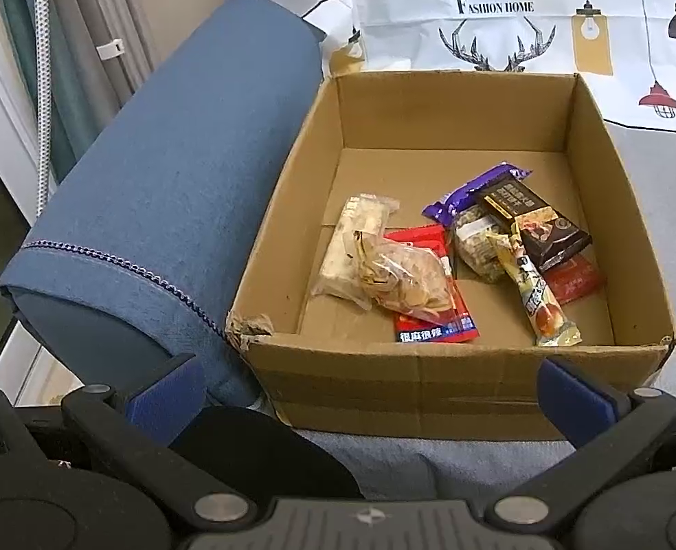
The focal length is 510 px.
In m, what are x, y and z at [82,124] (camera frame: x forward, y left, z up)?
(0.846, 0.486, 0.272)

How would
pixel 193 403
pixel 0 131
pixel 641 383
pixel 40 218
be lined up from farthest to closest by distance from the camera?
pixel 0 131 → pixel 40 218 → pixel 641 383 → pixel 193 403

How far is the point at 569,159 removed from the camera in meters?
0.515

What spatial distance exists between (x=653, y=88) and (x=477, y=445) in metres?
0.598

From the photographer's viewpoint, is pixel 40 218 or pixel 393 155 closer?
pixel 40 218

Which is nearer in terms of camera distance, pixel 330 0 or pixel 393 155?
pixel 393 155

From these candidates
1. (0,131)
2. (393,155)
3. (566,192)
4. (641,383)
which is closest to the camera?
(641,383)

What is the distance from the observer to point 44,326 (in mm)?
354

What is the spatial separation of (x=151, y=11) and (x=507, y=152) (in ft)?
2.916

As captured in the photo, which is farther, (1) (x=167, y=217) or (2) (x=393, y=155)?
(2) (x=393, y=155)

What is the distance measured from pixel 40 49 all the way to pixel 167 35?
437 millimetres

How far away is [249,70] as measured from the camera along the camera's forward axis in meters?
0.533

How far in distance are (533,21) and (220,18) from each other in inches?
18.63

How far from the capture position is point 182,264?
357mm

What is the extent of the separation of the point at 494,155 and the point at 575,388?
0.482 metres

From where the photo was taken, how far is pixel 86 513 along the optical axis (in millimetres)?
57

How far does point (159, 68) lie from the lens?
0.541 m

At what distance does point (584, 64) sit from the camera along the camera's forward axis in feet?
2.207

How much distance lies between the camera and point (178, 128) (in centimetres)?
44.4

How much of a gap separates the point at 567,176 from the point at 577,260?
0.137 meters

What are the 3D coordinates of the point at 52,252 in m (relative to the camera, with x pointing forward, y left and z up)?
(0.336, 0.211, 0.013)

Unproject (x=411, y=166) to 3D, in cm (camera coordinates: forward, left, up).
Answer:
(55.6, -8.1, 12.1)

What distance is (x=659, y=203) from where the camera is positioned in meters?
0.492
